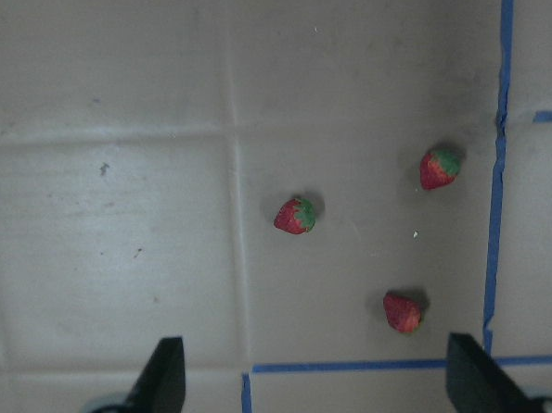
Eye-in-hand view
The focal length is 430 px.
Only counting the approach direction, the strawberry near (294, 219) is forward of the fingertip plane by 8 in.
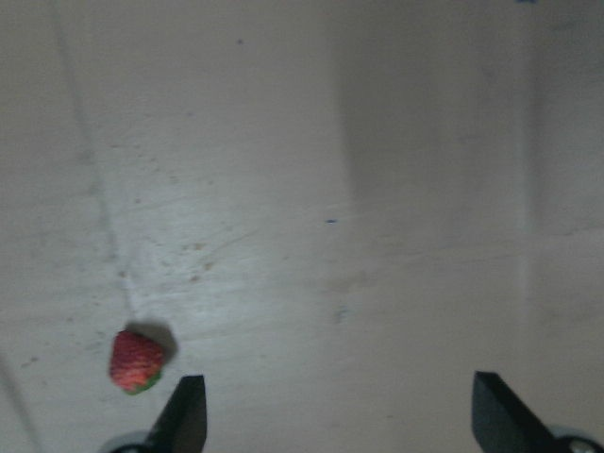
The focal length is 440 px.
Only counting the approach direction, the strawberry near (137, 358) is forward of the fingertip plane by 4 in.
